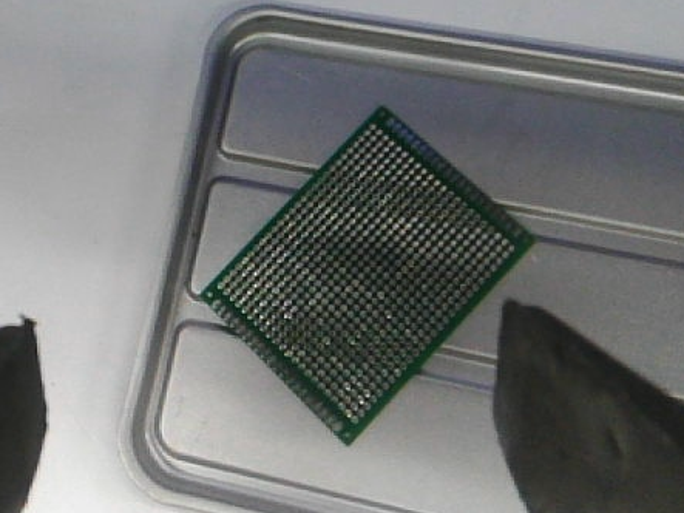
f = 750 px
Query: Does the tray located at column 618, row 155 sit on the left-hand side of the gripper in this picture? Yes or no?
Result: no
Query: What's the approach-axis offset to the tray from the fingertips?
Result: around 10.5 centimetres
